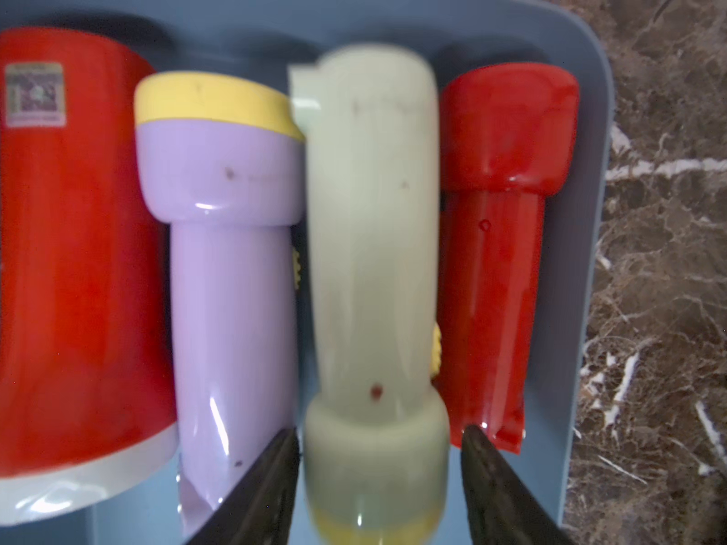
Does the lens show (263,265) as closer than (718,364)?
Yes

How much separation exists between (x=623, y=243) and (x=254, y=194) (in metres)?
0.17

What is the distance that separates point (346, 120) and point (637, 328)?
0.18m

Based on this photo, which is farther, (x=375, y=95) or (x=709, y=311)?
(x=709, y=311)

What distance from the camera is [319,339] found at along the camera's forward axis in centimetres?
8.4

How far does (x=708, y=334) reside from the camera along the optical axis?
0.16 m

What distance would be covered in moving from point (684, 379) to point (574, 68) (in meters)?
0.17

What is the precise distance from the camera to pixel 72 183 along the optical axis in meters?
0.09

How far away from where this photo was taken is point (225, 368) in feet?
0.29

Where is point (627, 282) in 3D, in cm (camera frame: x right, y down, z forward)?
(13.6, 0.5, 15.0)

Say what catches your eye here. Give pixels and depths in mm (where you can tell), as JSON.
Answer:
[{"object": "plain red flashlight", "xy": [490, 283], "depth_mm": 100}, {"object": "stickered red flashlight", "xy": [71, 264], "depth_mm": 85}, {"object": "boxed lilac flashlight", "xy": [231, 283], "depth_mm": 87}, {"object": "pale green flashlight", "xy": [372, 264]}]

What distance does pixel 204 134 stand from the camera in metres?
0.07

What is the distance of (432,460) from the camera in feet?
0.27

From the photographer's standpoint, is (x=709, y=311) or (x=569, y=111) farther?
(x=709, y=311)

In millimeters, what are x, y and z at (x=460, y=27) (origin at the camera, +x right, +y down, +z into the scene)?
(30, -70, 92)

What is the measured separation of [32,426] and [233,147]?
0.265 feet

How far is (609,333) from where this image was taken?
152mm

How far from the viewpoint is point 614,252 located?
0.483 ft
